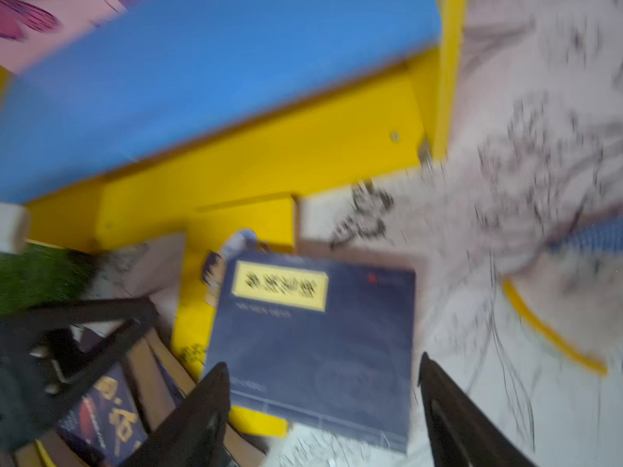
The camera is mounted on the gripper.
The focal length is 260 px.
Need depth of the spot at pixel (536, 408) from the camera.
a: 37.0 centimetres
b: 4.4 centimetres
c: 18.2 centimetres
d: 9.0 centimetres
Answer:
c
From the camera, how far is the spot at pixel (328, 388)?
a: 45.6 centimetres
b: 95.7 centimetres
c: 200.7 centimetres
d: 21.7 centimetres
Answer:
d
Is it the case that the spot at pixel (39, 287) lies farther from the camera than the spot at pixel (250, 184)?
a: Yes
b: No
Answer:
a
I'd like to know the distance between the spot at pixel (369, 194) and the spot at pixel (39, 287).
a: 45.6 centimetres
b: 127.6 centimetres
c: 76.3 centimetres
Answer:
a
